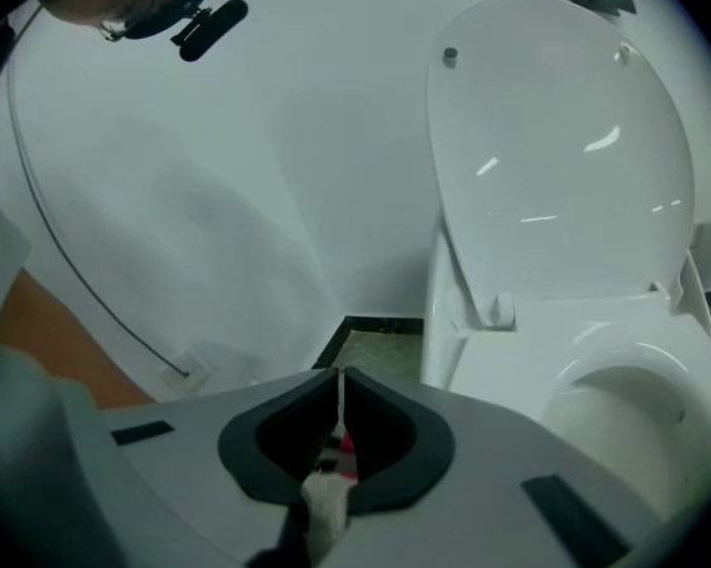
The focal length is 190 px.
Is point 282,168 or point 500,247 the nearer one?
point 500,247

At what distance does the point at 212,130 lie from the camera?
0.366 metres

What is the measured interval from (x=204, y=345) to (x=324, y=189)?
57.3 cm

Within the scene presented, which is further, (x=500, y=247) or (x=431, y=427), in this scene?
(x=500, y=247)

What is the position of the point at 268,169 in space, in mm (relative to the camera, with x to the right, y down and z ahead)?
(-294, -395, 549)

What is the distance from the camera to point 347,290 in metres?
0.763

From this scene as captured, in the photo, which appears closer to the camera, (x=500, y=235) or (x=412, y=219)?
(x=500, y=235)

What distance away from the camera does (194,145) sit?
331mm

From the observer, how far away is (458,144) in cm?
16.3

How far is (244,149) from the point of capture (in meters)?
0.467

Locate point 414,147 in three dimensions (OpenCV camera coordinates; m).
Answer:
(0.158, -0.353, 0.417)

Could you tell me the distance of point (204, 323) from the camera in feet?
1.206

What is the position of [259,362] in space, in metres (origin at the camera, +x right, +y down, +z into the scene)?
(-0.272, 0.226, 0.479)

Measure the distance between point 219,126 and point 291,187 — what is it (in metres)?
0.310

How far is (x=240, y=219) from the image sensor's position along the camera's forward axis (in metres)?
0.469

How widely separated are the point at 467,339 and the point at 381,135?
52.5 centimetres

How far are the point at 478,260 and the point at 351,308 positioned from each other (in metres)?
0.646

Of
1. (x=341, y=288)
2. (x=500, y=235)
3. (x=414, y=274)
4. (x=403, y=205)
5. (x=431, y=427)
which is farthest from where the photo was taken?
(x=341, y=288)

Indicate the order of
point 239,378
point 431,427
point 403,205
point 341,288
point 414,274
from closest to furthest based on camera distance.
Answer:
point 431,427 < point 239,378 < point 403,205 < point 414,274 < point 341,288

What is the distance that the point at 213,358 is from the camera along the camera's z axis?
0.372 m

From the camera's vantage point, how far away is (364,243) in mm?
630

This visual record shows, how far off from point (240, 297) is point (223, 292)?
51 millimetres

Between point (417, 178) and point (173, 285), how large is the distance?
656mm
